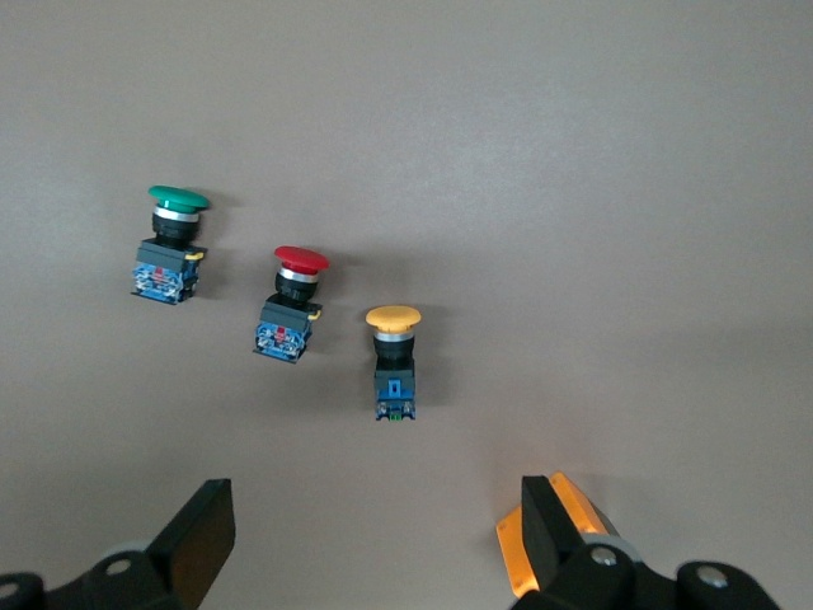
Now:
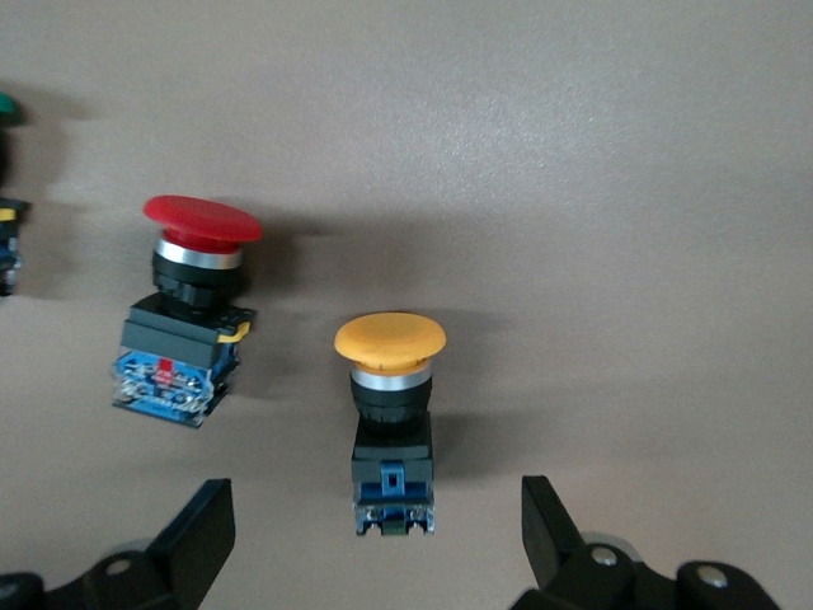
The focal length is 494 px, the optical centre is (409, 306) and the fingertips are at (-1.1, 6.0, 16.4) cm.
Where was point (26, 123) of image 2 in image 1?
[208, 209]
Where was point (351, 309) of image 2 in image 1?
[372, 304]
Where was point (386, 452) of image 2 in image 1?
[391, 373]
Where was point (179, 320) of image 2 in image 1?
[289, 307]
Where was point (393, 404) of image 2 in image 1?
[394, 349]
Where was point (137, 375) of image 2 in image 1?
[266, 335]
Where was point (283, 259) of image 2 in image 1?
[337, 278]
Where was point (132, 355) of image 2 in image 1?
[264, 325]
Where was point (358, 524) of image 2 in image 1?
[377, 413]
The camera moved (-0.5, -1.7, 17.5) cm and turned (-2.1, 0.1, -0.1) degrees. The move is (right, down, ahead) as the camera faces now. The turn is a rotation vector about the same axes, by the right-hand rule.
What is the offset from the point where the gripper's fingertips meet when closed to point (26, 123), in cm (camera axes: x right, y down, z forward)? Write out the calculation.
Same point in image 1: (208, 209)
Lens distortion: small
With the camera's turn undone = (208, 209) rotated by (2.1, -0.1, 0.1) degrees = (206, 190)
Parallax in x = 206 - 26 = 180 px
Pixels from centre = 206 - 409 = -203 px
Depth = (focal length * move right - pixels from centre * move ahead) / parallax = (494 * (-0.5) - (-203) * 17.5) / 180 = (-247 - (-3552.5)) / 180 = 3305.5 / 180 = 18.4 cm
Right of the camera ~ -14.5 cm
Down from the camera ~ -6.9 cm
Offset = (right, down, depth) - fingertips = (-14.5, -6.9, 18.4) - (-1.1, 6.0, 16.4) = (-13.4, -12.9, 2.0) cm
Would closing now pinch that exact spot? no
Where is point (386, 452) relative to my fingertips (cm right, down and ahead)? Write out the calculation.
Same point in image 1: (391, 373)
Lens distortion: small
With the camera's turn undone = (391, 373) rotated by (2.1, -0.1, 0.1) degrees = (390, 355)
Parallax in y = 355 - 452 = -97 px
Pixels from centre = 355 - 306 = 49 px
Depth = (focal length * move down - pixels from centre * move ahead) / parallax = (494 * (-1.7) - 49 * 17.5) / (-97) = (-839.8 - 857.5) / (-97) = -1697.3 / (-97) = 17.5 cm
Right of the camera = (x - centre x) * depth / focal length = (386 - 409) * 17.5 / 494 = -0.8 cm
Down from the camera = (y - centre y) * depth / focal length = (452 - 306) * 17.5 / 494 = 5.2 cm
Offset = (right, down, depth) - fingertips = (-0.8, 5.2, 17.5) - (-1.1, 6.0, 16.4) = (0.3, -0.8, 1.1) cm
Would closing now pinch that exact spot? maybe
